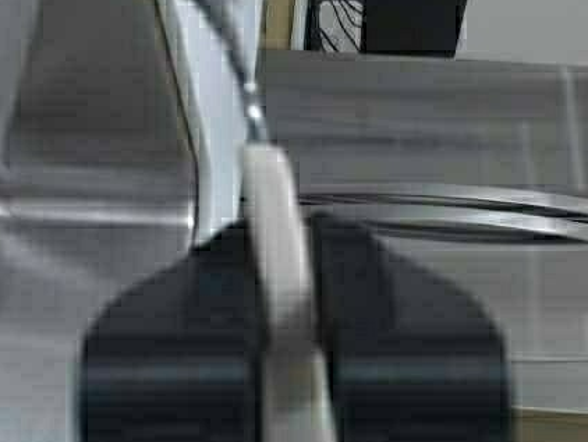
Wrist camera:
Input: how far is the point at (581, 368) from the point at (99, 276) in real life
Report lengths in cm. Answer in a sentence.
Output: The 3D distance between the point at (99, 276) and the point at (581, 368) comes to 105.7 cm.
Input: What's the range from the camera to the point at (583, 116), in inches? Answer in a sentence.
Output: Along the camera's viewing axis, the point at (583, 116) is 65.2 in out.
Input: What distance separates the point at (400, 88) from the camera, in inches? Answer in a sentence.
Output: The camera is separated from the point at (400, 88) by 69.1 in.
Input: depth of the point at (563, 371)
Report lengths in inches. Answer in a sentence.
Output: The point at (563, 371) appears at a camera distance of 57.0 in.
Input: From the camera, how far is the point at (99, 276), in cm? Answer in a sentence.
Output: The point at (99, 276) appears at a camera distance of 57.8 cm.
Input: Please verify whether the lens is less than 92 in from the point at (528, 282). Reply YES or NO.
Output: YES.
